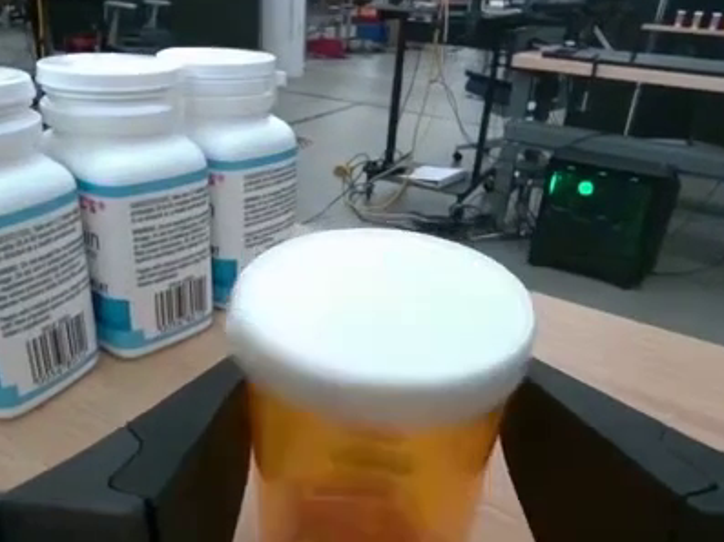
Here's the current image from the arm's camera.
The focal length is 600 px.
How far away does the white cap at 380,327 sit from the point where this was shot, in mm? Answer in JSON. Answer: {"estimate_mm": 89}
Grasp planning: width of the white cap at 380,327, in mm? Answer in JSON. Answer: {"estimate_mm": 46}
